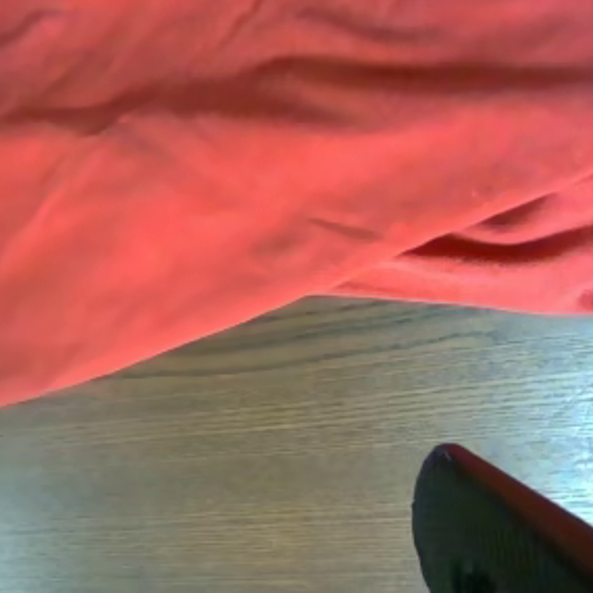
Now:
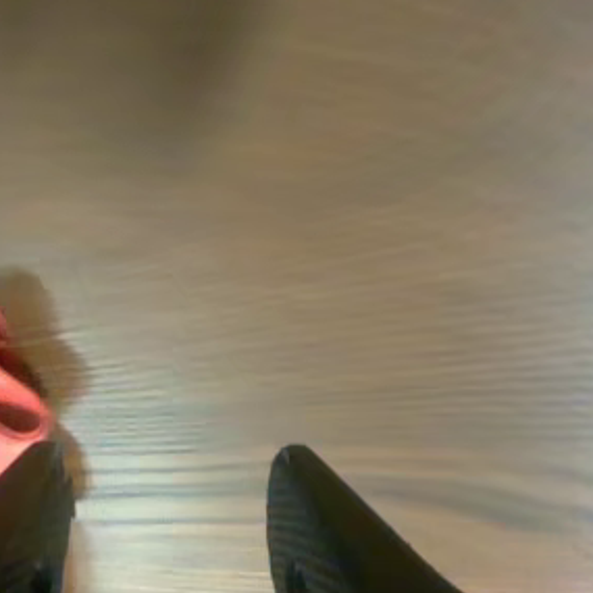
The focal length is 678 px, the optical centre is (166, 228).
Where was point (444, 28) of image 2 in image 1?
out of view
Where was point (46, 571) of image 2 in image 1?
on the gripper
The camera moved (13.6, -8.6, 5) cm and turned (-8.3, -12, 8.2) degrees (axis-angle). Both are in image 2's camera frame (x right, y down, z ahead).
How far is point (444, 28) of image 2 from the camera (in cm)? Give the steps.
Match in image 1: out of view, so can't triangulate
Depth ~ 11.4 cm
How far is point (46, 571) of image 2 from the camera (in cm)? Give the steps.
Match in image 1: it moves with the camera, so can't triangulate
Depth ~ 8.3 cm
